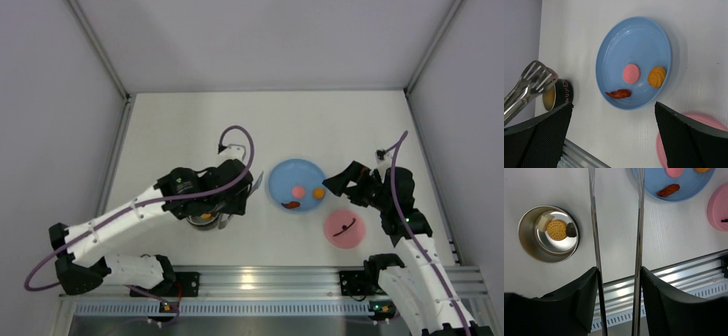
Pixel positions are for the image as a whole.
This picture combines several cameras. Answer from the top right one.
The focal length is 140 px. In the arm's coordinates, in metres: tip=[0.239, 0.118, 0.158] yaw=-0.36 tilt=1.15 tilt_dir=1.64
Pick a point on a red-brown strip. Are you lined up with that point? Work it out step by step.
Red-brown strip: pixel (618, 93)
Where the gripper would land if it went straight down: (667, 102)
Error right in the image ≈ -0.101 m
Error up in the image ≈ 0.018 m
Image right, in the arm's axes = (cos(yaw), sin(yaw)) = (cos(-0.36), sin(-0.36)) = (0.936, -0.352)
Image up, in the arm's axes = (-sin(yaw), cos(yaw)) = (0.352, 0.936)
Move = error right × image right + error up × image up = -0.101 × (0.936, -0.352) + 0.018 × (0.352, 0.936) = (-0.088, 0.052) m
Target = tip + move = (0.239, 0.118) + (-0.088, 0.052) = (0.151, 0.170) m
Length of the move = √((-0.088)² + 0.052²) = 0.102 m
Lined up (within 0.02 m)? 0.102 ≥ 0.02, so no
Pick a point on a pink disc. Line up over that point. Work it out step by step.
Pink disc: pixel (631, 74)
Where the gripper would land if it went straight down: (667, 102)
Error right in the image ≈ -0.073 m
Error up in the image ≈ 0.061 m
Image right, in the arm's axes = (cos(yaw), sin(yaw)) = (cos(-0.36), sin(-0.36)) = (0.936, -0.352)
Image up, in the arm's axes = (-sin(yaw), cos(yaw)) = (0.352, 0.936)
Move = error right × image right + error up × image up = -0.073 × (0.936, -0.352) + 0.061 × (0.352, 0.936) = (-0.047, 0.083) m
Target = tip + move = (0.239, 0.118) + (-0.047, 0.083) = (0.192, 0.201) m
Length of the move = √((-0.047)² + 0.083²) = 0.095 m
Lined up before the move (within 0.02 m)? 0.095 ≥ 0.02, so no
